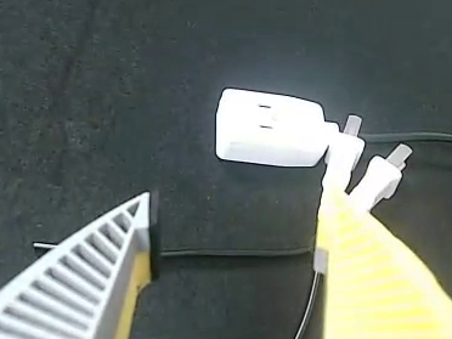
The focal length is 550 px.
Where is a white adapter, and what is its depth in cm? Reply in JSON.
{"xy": [264, 128], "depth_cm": 24.6}
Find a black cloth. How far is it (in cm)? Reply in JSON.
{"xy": [37, 9], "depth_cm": 29.7}
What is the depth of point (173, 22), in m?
0.305
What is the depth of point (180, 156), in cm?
25.4
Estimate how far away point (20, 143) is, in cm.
24.8
